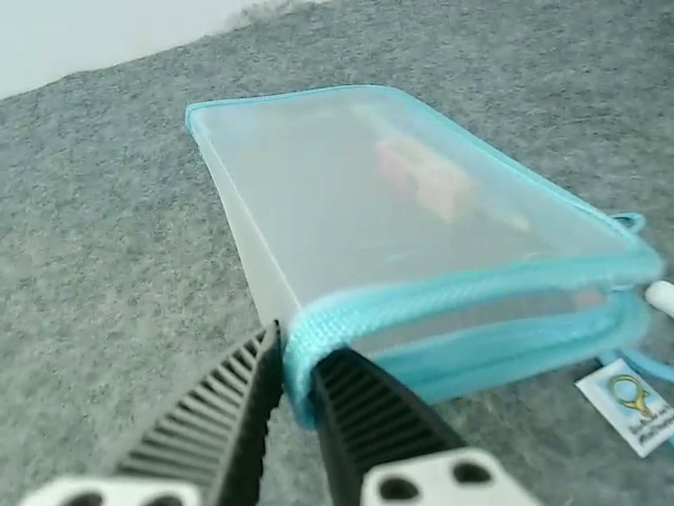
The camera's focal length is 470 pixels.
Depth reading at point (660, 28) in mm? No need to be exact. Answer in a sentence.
In this image, the depth of point (660, 28) is roughly 312 millimetres.
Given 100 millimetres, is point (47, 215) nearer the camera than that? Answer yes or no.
No
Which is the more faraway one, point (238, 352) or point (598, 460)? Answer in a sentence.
Depth comparison of point (238, 352) and point (598, 460): the farther is point (598, 460).
